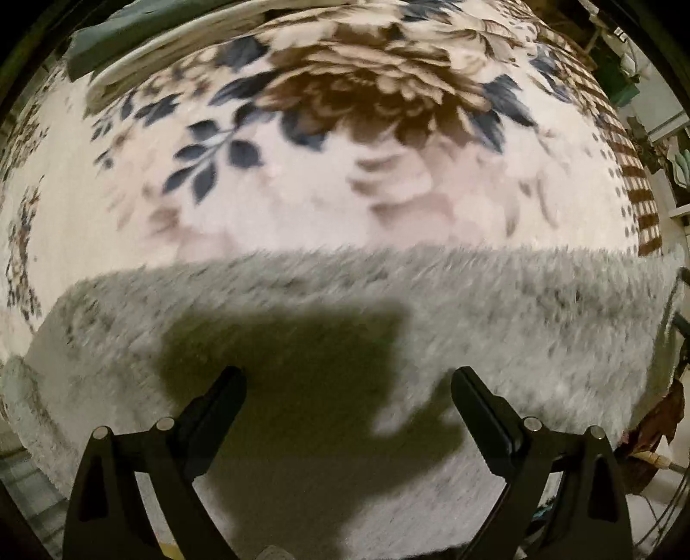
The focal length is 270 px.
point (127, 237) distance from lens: 14.6 centimetres
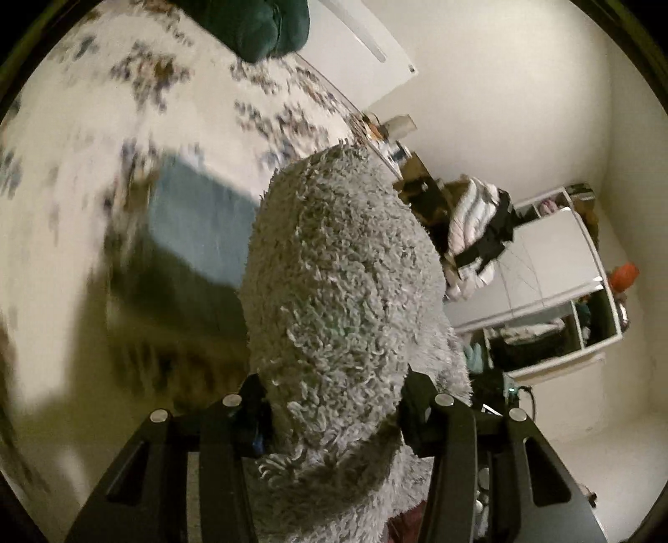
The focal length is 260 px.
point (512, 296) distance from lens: 249.8 centimetres
